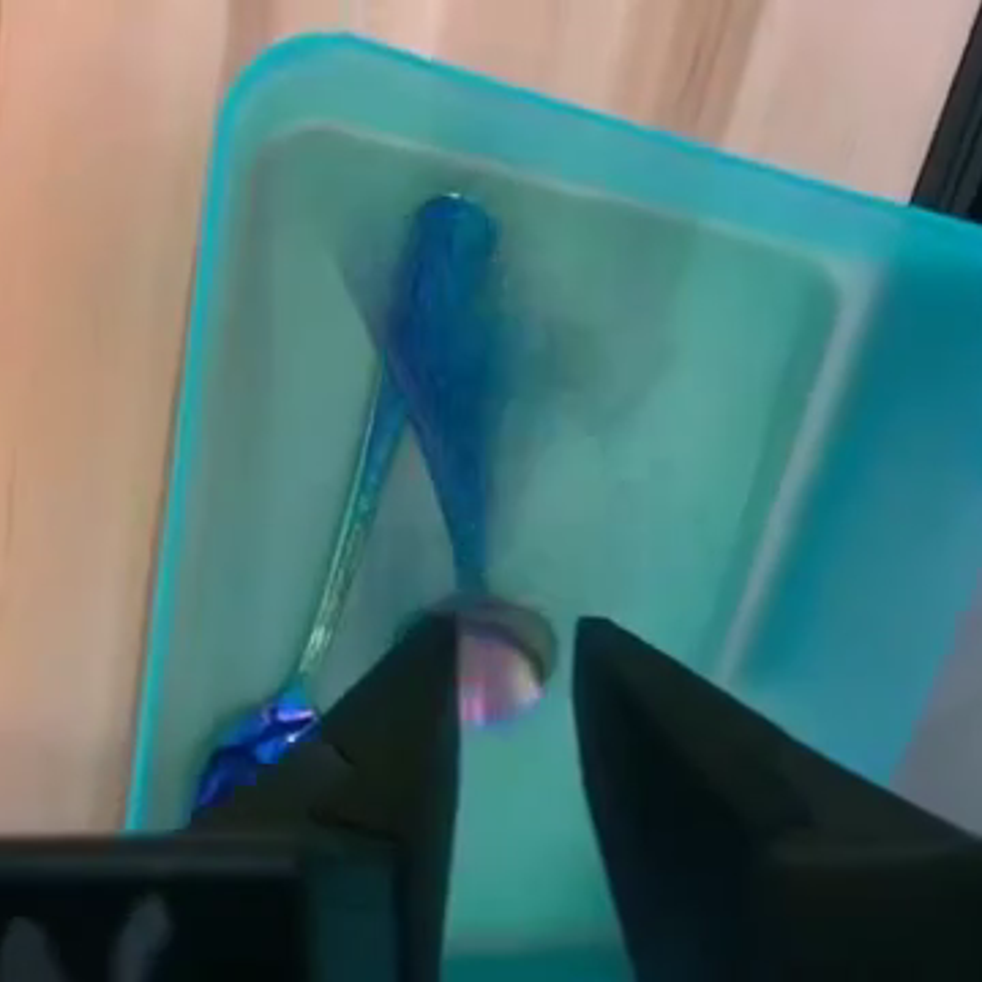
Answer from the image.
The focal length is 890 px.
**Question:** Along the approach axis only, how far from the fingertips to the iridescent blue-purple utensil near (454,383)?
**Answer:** 0.128 meters

